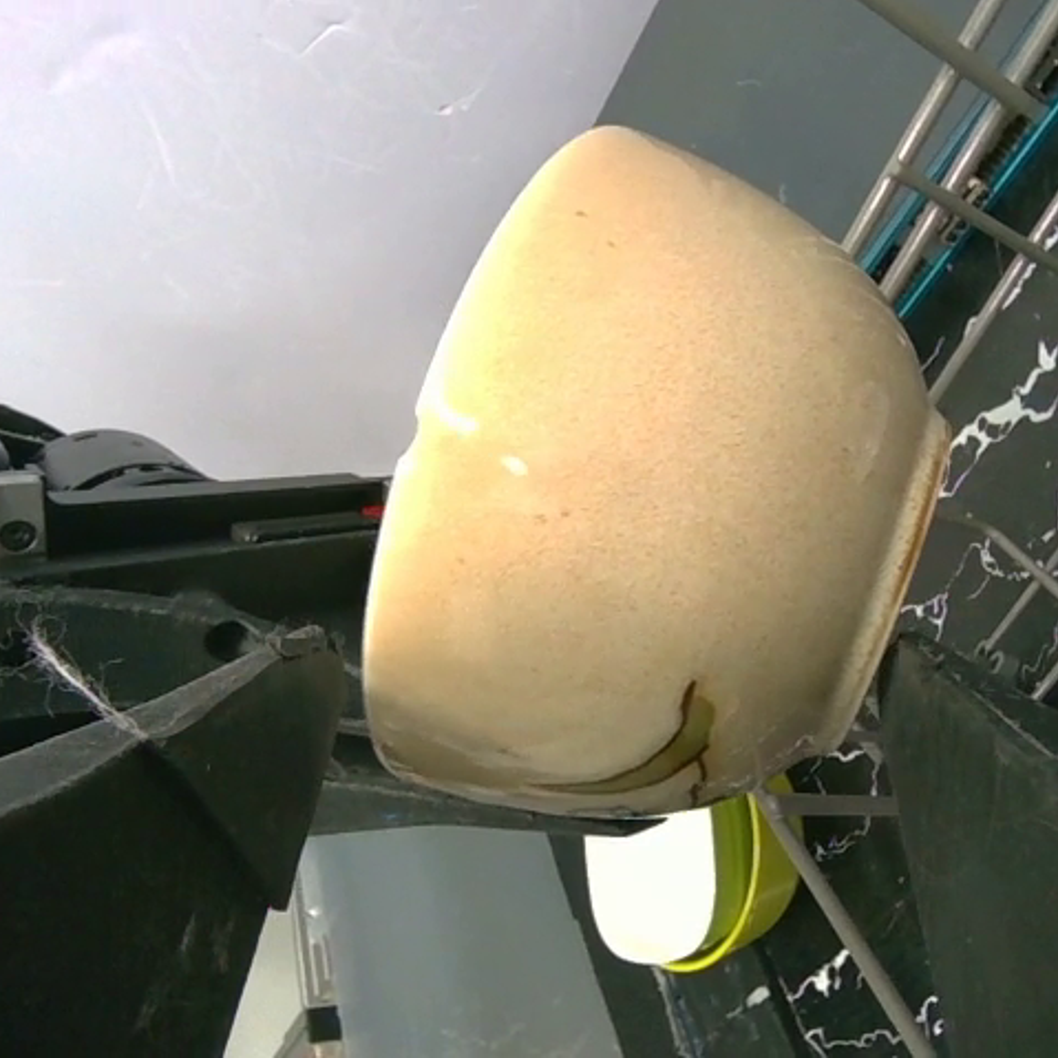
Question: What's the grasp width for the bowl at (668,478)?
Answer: around 7.0 centimeters

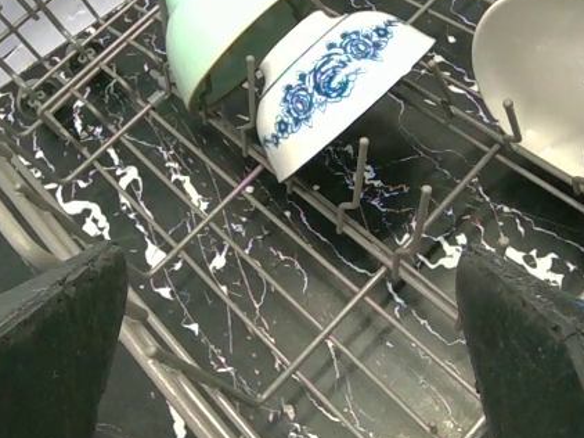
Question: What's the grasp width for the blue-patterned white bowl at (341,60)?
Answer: around 9.2 centimeters

